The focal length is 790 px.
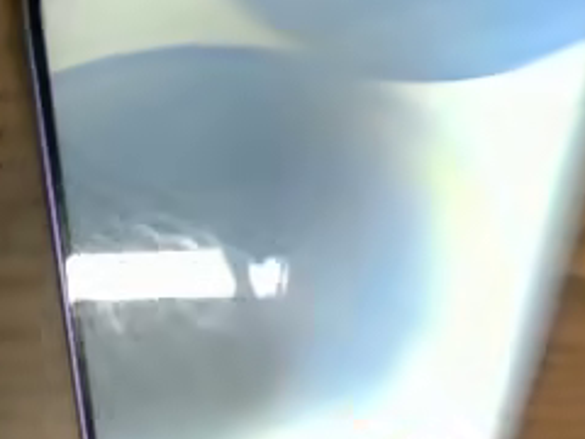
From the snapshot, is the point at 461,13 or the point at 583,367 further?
the point at 583,367

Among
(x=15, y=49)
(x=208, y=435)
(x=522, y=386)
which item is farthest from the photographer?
(x=522, y=386)

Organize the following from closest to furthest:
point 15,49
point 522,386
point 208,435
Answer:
point 15,49
point 208,435
point 522,386

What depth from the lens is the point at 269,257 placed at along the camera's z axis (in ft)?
0.372

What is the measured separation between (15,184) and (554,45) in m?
0.073

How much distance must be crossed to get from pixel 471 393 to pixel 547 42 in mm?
64

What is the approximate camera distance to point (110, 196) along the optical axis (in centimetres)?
10.2

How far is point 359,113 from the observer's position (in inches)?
4.10

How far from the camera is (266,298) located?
0.117 metres

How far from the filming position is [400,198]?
11.4cm

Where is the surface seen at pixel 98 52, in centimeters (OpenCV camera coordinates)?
(-2.2, -1.9, 8.9)

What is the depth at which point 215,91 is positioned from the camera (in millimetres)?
97

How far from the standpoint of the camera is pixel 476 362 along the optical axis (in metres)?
0.138

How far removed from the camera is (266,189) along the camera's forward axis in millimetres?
107

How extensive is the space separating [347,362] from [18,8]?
0.074m

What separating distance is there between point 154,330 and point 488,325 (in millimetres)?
55

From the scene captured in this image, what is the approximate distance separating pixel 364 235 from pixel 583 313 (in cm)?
5.2

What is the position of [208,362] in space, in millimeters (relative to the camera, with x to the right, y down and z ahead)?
(-13, 22, 121)

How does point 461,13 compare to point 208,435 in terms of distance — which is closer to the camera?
point 461,13

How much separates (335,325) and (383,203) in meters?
0.022

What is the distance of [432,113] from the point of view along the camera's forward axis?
0.107 metres

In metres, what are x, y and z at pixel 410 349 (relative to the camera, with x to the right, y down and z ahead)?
(0.019, 0.021, 0.131)

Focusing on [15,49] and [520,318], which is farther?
[520,318]
